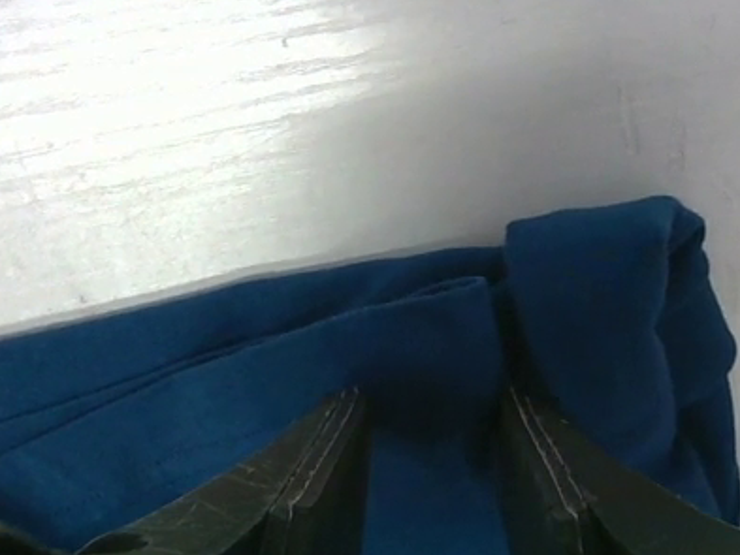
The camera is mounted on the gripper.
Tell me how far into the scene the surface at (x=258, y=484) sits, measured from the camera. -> 93 mm
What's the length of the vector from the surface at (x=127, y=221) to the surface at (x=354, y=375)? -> 60 mm
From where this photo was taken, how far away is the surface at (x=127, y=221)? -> 166 mm
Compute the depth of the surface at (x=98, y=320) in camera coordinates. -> 169 mm
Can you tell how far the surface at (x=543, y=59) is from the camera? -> 151 mm
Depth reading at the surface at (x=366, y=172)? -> 160 mm
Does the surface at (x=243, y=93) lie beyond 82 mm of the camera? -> Yep
